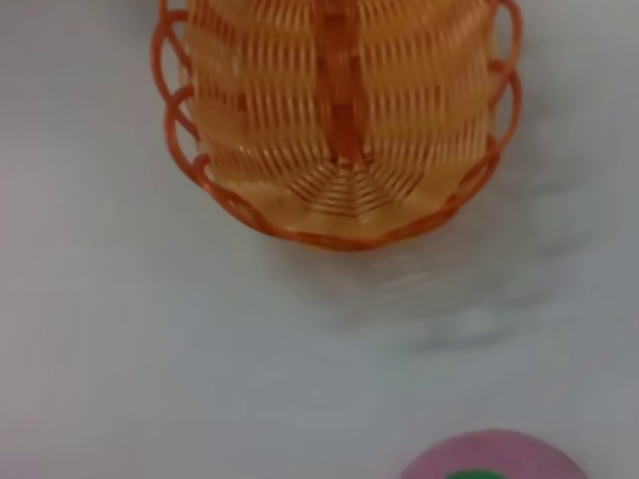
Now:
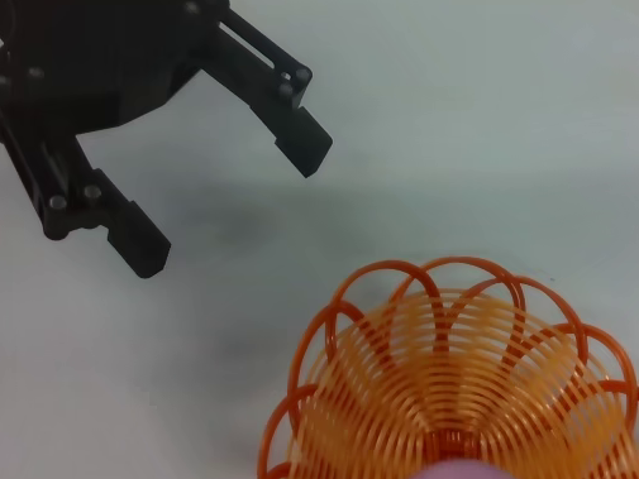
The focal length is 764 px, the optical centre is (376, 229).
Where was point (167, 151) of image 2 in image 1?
out of view
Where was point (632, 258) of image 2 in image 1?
out of view
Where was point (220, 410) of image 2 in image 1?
[134, 5]
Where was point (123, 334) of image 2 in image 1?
out of view
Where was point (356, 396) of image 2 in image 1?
out of view
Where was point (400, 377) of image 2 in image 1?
out of view
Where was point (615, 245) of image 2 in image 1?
out of view
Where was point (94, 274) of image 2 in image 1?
out of view
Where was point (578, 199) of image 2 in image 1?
out of view
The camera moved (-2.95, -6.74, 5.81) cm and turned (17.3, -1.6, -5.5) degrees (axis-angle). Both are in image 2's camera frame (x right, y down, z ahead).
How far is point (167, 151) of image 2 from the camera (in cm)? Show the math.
In image 1: out of view, so can't triangulate
Estimated depth ≈ 36.4 cm
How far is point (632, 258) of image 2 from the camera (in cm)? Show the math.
In image 1: out of view, so can't triangulate
Estimated depth ≈ 33.4 cm
